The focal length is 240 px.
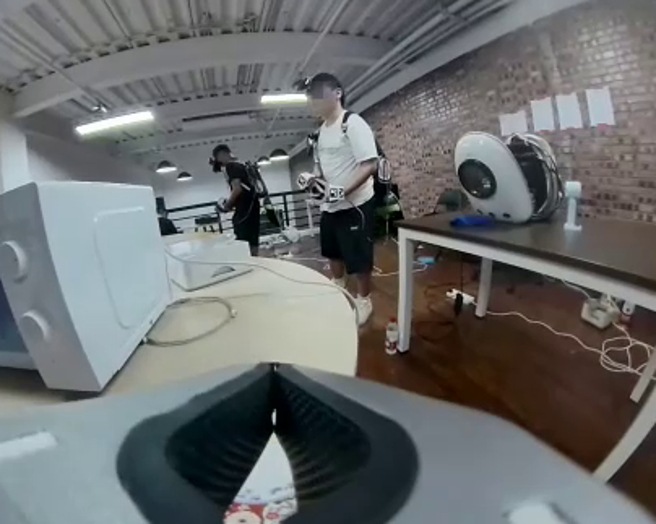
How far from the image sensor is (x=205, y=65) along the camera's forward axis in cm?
198.1

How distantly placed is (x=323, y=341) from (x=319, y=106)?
1356mm

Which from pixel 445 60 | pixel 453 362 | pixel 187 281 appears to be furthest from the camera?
pixel 445 60

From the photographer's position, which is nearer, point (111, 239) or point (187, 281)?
point (111, 239)

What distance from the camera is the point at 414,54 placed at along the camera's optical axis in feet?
8.046

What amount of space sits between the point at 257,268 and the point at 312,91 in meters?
1.134

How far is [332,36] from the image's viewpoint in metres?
2.314

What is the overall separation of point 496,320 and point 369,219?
3.423ft

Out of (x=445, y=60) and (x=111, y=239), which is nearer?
(x=111, y=239)

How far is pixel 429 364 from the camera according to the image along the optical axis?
1213 millimetres

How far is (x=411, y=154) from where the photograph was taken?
3300 mm

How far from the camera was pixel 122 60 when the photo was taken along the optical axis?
1545 mm

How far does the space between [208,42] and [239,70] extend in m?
0.979

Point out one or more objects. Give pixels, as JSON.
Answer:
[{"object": "plate", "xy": [260, 506]}]

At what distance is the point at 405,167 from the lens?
349.5 centimetres

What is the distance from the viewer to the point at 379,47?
257.3cm

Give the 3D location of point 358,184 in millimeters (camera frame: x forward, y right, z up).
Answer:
(1289, 167, 411)

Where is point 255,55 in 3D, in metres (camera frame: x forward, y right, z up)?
(2.093, -0.684, 2.255)
